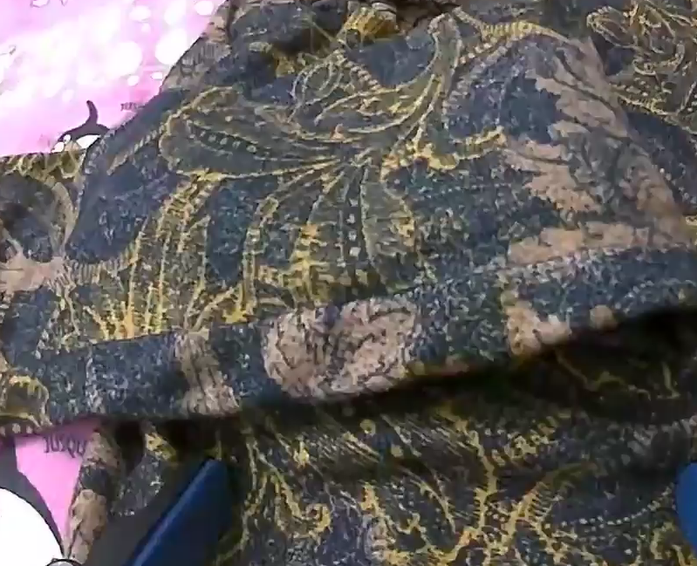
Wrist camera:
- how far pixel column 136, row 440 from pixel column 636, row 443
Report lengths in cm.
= 10.9
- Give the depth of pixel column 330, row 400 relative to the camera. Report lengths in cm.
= 10.0
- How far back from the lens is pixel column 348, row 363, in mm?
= 100
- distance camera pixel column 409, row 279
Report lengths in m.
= 0.101
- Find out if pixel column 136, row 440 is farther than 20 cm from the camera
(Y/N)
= N
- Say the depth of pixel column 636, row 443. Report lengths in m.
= 0.095
